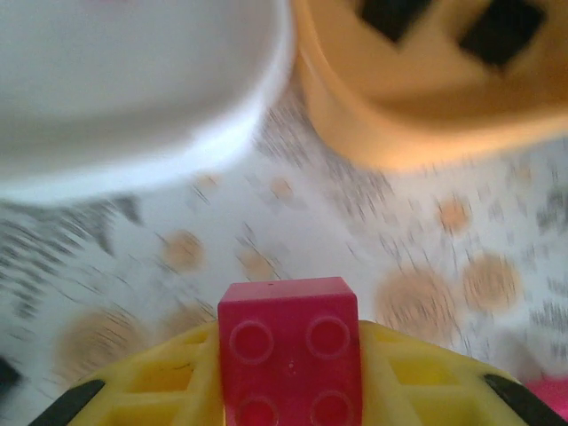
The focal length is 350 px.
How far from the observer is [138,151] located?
17.5 centimetres

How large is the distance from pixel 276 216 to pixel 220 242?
0.030 meters

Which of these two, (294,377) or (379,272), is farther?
(379,272)

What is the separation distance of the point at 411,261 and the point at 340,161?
0.063 metres

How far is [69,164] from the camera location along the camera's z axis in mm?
171

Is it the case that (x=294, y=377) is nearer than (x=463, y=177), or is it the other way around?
(x=294, y=377)

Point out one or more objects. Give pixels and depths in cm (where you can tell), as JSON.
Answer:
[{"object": "orange tray", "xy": [399, 115]}, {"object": "pink lego", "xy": [291, 351], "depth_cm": 7.7}]

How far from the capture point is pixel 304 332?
0.253 ft

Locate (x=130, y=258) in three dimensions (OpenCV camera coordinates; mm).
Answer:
(-75, 22, 165)

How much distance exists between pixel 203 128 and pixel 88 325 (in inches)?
4.29

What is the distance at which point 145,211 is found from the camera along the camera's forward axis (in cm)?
17.1

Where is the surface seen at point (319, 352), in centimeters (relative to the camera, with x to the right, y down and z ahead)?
(0.7, 3.1, 7.6)

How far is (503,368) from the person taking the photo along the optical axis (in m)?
0.163

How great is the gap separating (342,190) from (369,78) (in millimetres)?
67

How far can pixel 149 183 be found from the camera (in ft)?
0.539

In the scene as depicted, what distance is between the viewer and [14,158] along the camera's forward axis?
17.0 cm

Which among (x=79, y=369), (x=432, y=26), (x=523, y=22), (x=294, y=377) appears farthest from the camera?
(x=432, y=26)

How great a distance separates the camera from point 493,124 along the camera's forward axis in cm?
12.0
